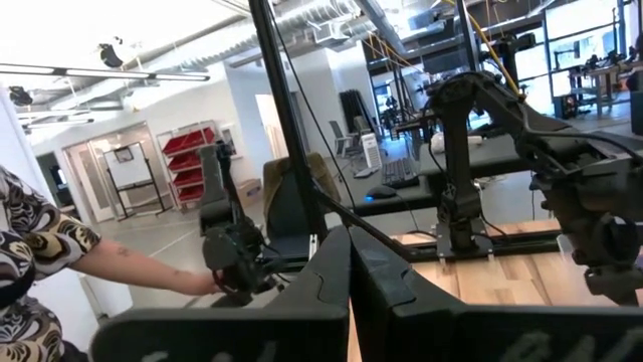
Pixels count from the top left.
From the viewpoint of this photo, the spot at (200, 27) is 5.052 meters away.
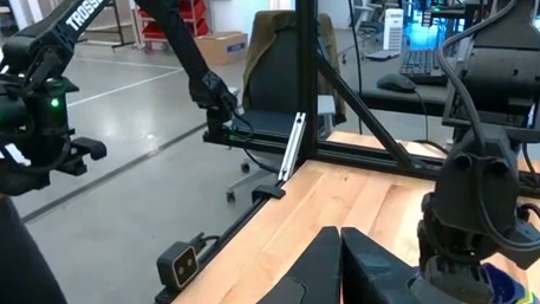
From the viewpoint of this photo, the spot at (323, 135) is 0.951 meters away.
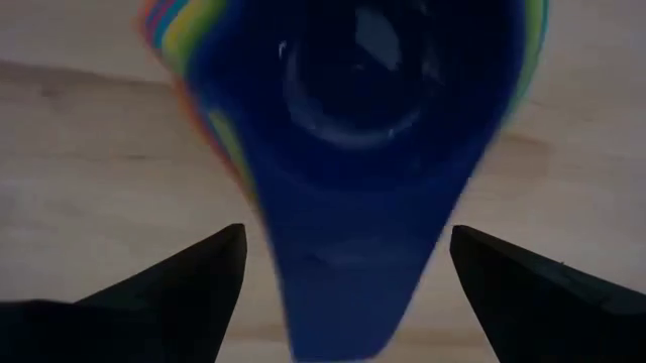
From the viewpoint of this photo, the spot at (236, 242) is 0.095 meters away.
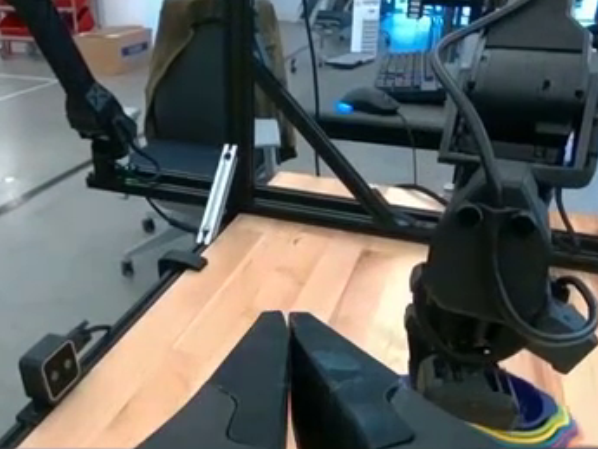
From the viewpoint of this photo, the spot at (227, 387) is 0.072 meters away.
